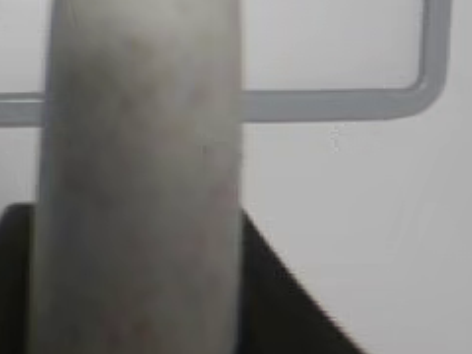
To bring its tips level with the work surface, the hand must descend 12.4 cm.
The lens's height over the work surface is 23.9 cm.
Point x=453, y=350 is 0.0 cm above the work surface.
